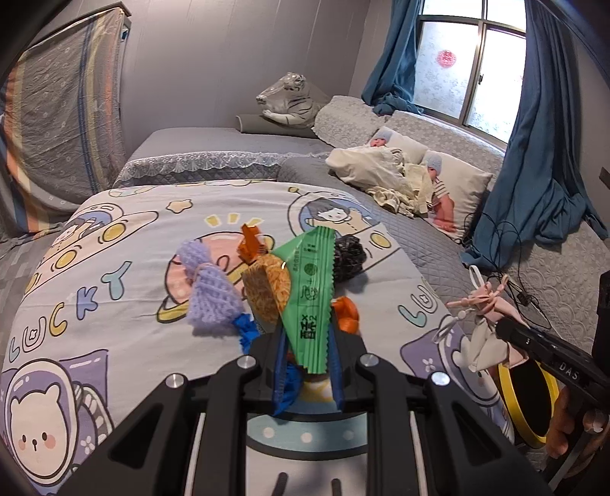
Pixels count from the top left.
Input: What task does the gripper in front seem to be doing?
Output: picking up a wrapper
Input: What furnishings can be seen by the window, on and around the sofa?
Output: blue curtains, printed pillows, crumpled cream cloth
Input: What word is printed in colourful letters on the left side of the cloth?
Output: LUCKY
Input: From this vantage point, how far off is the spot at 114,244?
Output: That's 28.9 cm.
